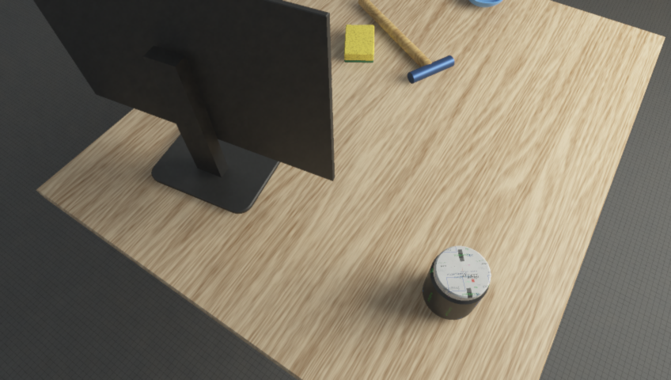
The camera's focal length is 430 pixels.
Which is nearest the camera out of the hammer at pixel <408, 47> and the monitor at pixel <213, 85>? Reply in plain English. The nearer one is the monitor.
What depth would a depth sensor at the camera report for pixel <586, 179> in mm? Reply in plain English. I'd estimate 821 mm.
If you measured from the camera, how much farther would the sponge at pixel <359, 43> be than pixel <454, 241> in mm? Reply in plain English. The sponge at pixel <359, 43> is 246 mm farther back.
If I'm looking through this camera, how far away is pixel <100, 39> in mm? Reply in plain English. It's 673 mm away.
